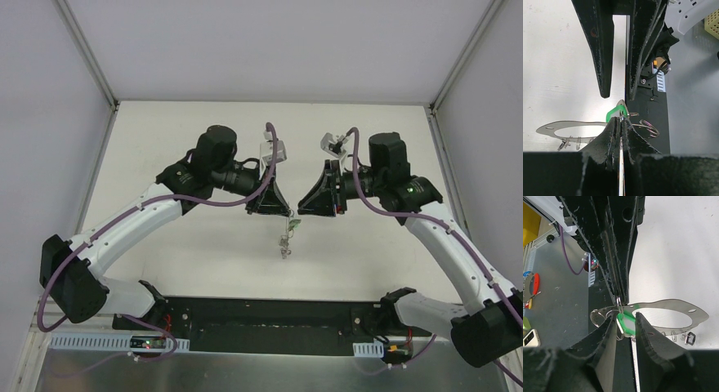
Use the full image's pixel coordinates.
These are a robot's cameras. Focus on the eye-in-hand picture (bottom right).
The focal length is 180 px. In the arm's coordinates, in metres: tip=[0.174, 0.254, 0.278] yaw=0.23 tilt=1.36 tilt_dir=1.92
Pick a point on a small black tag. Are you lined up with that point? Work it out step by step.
Small black tag: pixel (690, 337)
Spot straight below the gripper: (689, 353)
Error right in the picture ≈ 0.006 m
Error up in the picture ≈ 0.030 m
Picture right, in the arm's axes = (cos(yaw), sin(yaw)) = (cos(0.23), sin(0.23)) = (0.974, 0.228)
Picture up, in the arm's axes = (-sin(yaw), cos(yaw)) = (-0.228, 0.974)
Move = error right × picture right + error up × picture up = 0.006 × (0.974, 0.228) + 0.030 × (-0.228, 0.974) = (-0.001, 0.031) m
Goal = tip + move = (0.174, 0.254) + (-0.001, 0.031) = (0.173, 0.285) m
Length of the move = √((-0.001)² + 0.031²) = 0.031 m
Lined up (within 0.02 m)? 0.031 ≥ 0.02, so no
